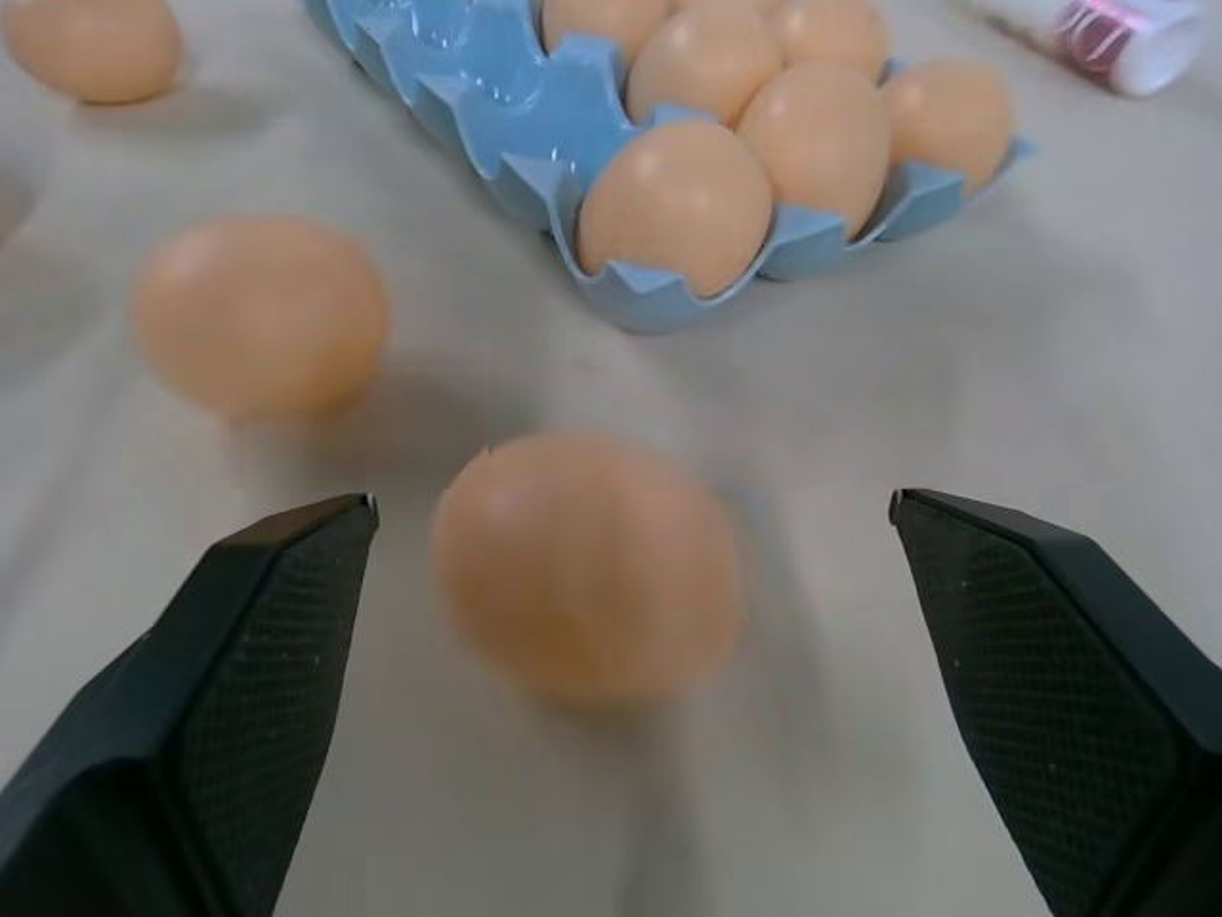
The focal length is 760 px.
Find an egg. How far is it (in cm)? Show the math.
Position in the image: (260, 314)
Endpoints: (254, 217), (267, 415)
Size in the image = √((267 - 254)² + (415 - 217)²) = 198 px
Real size ≈ 3.7 cm
Distance from the camera = focal length × real size / size in the image = 760 × 3.7 / 198 = 14.2 cm
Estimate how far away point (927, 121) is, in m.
0.213
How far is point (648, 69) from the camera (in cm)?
21.2
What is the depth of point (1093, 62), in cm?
32.2
